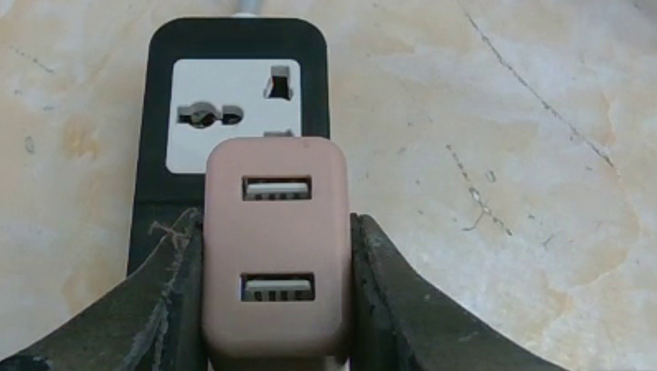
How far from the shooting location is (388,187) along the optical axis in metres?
0.210

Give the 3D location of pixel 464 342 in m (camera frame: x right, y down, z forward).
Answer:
(0.016, 0.018, 0.086)

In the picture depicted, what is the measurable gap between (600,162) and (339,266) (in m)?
0.128

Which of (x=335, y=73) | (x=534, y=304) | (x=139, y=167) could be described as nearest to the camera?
(x=139, y=167)

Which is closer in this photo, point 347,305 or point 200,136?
point 347,305

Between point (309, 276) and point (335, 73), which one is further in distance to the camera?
point (335, 73)

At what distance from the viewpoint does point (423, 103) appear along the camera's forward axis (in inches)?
8.76

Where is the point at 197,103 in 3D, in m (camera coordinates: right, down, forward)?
(-0.034, -0.021, 0.182)

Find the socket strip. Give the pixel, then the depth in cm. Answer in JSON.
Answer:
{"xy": [235, 111], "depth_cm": 18.2}

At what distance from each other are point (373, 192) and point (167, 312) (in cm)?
12.1

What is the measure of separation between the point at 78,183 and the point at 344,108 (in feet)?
0.271

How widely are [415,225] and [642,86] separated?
8.9cm

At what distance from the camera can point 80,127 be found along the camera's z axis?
211 mm

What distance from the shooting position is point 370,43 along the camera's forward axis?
230mm

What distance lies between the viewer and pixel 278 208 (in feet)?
0.405

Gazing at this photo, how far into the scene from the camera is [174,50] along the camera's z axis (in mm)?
188

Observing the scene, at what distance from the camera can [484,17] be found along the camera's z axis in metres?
0.237

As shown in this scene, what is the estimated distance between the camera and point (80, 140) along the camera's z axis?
0.686 ft
